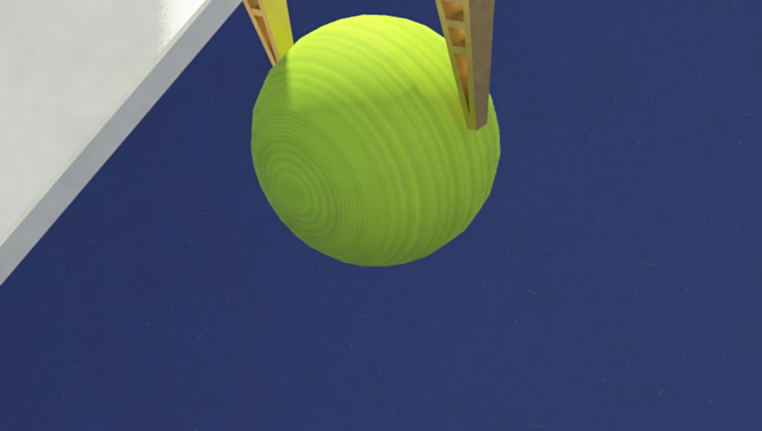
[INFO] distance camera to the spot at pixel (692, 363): 1.40 metres
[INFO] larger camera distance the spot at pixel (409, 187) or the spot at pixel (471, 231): The spot at pixel (471, 231)
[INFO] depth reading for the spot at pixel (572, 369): 1.40 metres
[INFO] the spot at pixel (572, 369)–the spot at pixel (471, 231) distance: 0.16 metres
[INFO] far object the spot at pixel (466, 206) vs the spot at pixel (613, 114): The spot at pixel (613, 114)
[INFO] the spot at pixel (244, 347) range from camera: 1.43 metres
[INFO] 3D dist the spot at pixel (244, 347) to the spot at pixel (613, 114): 0.41 metres
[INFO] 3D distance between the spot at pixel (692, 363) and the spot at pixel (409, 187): 0.96 metres
